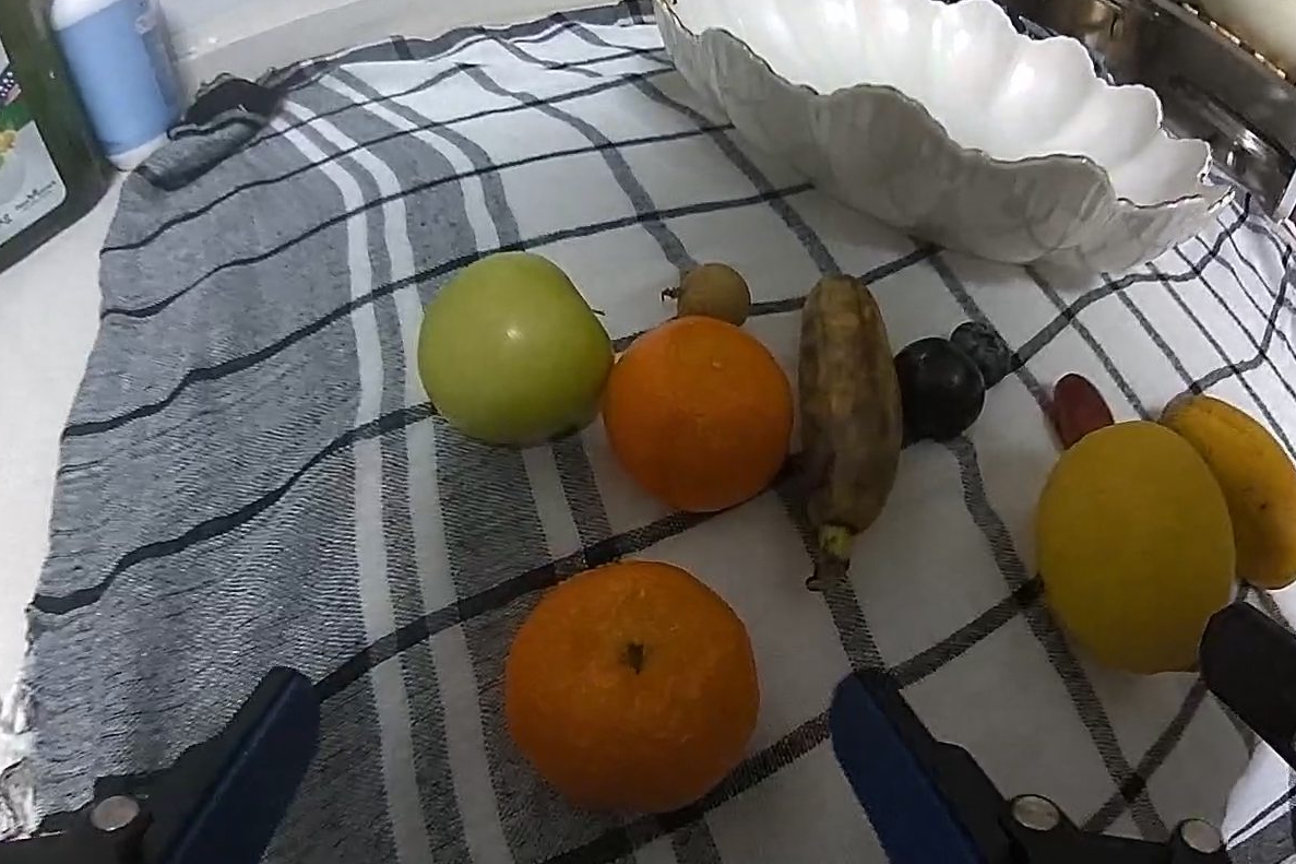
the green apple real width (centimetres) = 4
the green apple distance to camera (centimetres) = 15
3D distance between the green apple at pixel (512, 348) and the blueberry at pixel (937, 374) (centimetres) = 12
